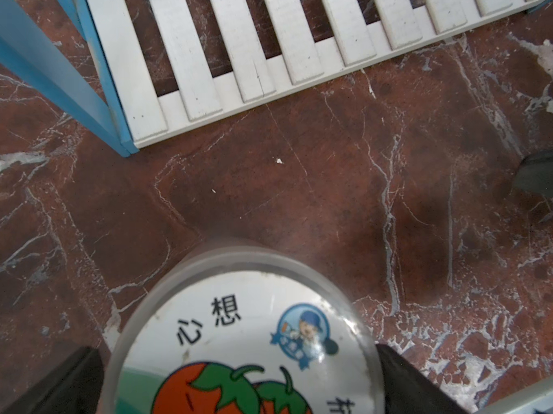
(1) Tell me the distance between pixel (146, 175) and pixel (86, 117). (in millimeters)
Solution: 59
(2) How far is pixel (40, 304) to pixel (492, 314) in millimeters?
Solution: 277
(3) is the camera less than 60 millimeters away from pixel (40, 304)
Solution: Nope.
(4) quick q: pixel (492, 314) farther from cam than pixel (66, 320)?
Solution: Yep.
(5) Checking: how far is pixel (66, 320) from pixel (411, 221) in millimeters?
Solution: 217
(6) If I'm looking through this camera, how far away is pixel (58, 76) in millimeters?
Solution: 78
